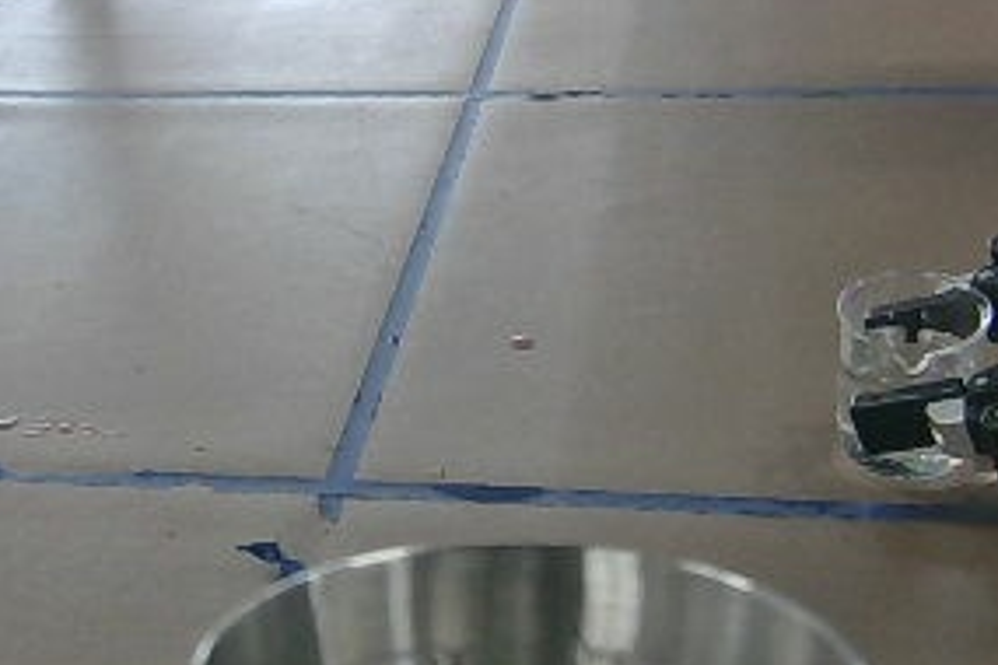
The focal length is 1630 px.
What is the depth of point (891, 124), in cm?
85.0
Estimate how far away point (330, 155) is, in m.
0.868
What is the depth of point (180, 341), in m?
0.699
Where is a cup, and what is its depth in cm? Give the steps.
Position in the image: (891, 355)
Edge pixels: (838, 378), (968, 378)
Size in pixels = 968 - 838 = 130 px
Physical size ≈ 4.6 cm
Depth = focal length * physical size / size in pixels = 1630 * 4.6 / 130 = 57.7 cm
